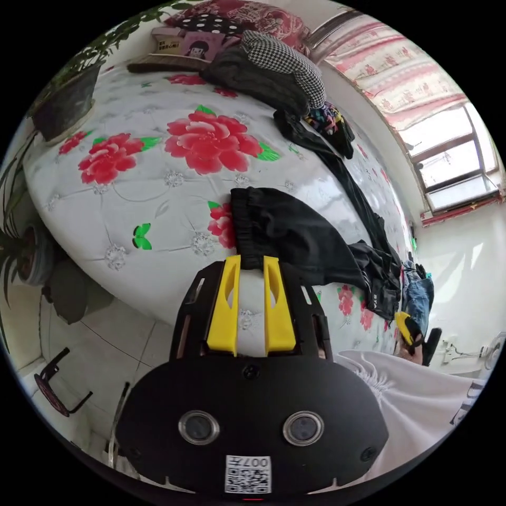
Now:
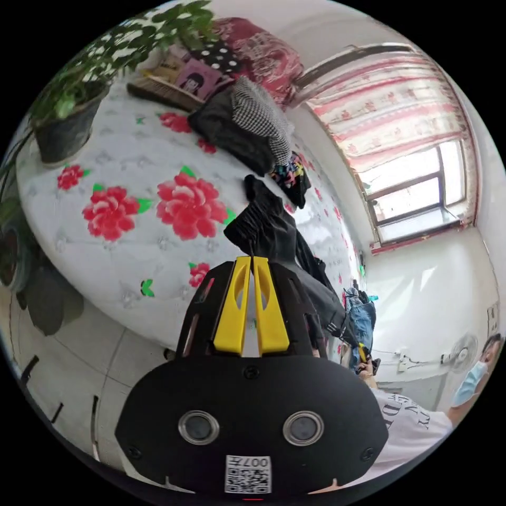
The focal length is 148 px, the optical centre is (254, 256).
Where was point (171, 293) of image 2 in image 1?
[178, 243]
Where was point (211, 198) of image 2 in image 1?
[238, 132]
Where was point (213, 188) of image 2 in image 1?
[239, 123]
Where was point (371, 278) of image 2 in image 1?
[423, 253]
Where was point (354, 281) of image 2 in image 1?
[409, 253]
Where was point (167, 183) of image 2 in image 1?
[180, 120]
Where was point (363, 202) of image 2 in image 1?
[410, 165]
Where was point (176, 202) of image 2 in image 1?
[191, 135]
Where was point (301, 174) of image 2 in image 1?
[342, 120]
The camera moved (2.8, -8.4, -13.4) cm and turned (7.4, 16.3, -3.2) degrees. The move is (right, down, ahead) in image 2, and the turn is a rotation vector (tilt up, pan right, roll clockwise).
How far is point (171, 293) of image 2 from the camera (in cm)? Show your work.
Same point in image 1: (178, 243)
Lens distortion: too large to triangulate
Depth ≈ 29.0 cm
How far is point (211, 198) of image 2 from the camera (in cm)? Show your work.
Same point in image 1: (238, 132)
Lens distortion: too large to triangulate
Depth ≈ 43.2 cm
